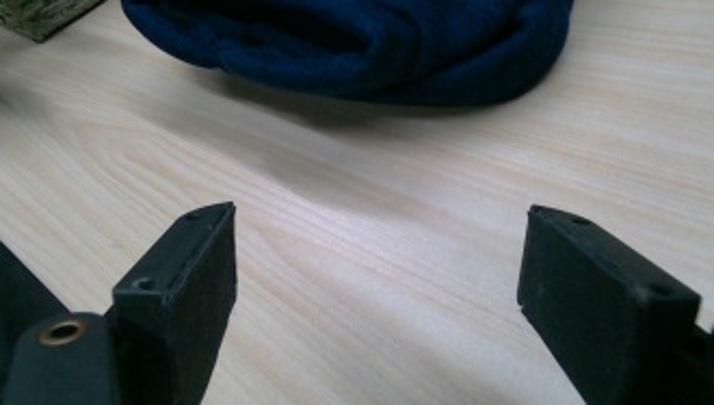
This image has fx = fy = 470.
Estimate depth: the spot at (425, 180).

181 mm

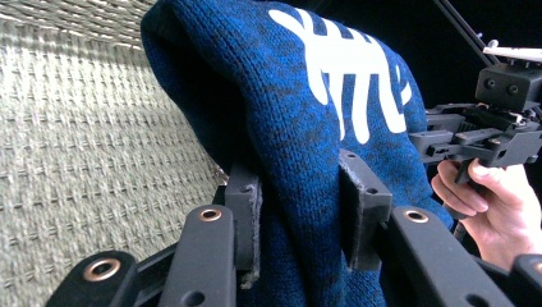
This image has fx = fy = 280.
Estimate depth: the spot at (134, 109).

311 mm

